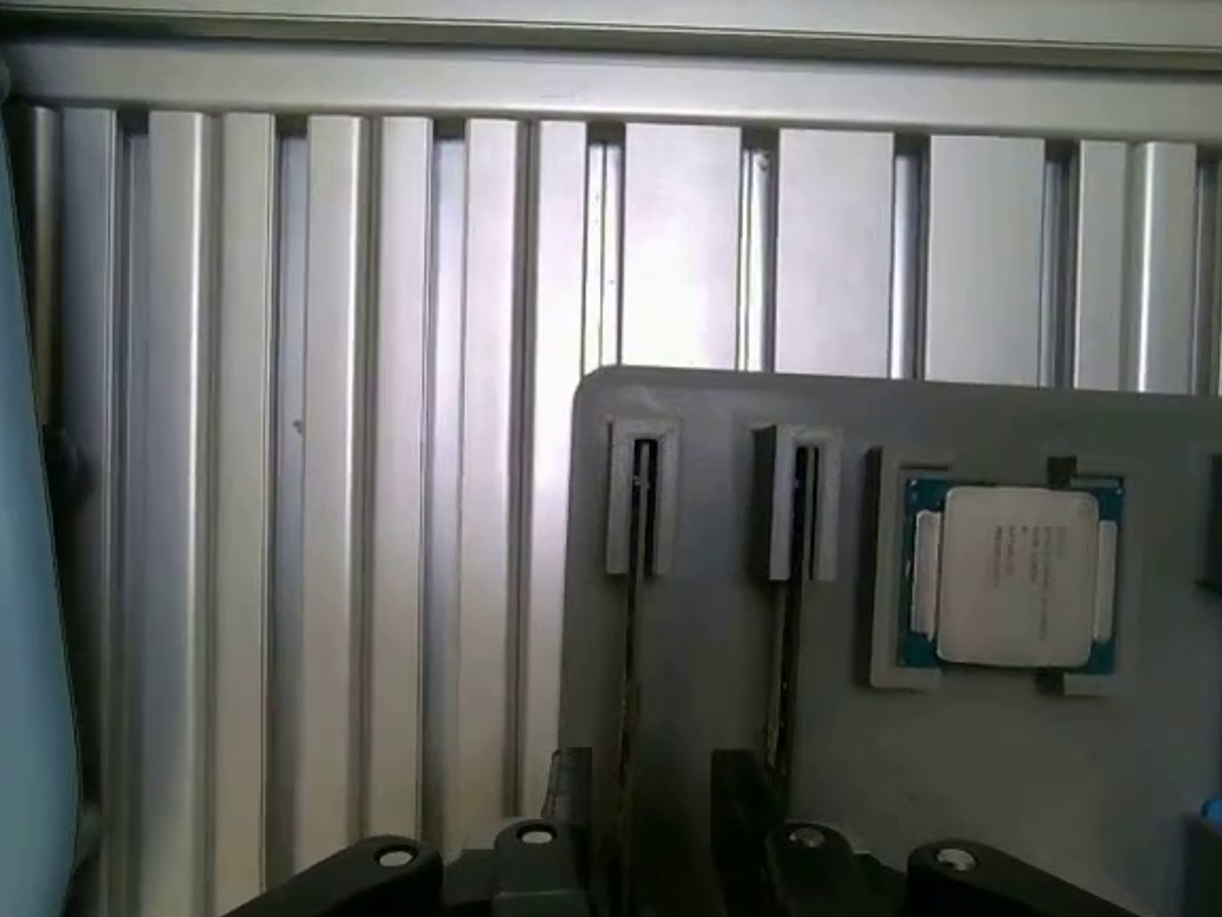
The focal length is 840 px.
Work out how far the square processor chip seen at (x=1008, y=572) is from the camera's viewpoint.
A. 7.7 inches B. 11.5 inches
A
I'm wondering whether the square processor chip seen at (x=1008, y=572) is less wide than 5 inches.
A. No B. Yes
B
